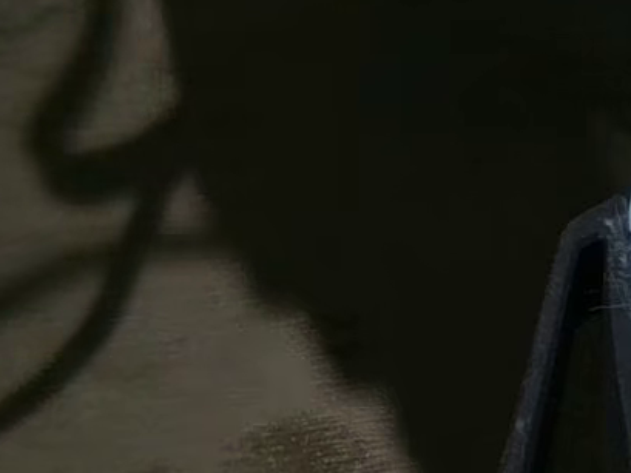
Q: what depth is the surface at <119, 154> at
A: That's 0.21 m.
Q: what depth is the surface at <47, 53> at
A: That's 0.20 m.
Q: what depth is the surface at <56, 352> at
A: That's 0.22 m.
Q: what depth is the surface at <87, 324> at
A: That's 0.22 m.
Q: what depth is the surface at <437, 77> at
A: That's 0.19 m.
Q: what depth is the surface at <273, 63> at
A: That's 0.20 m.
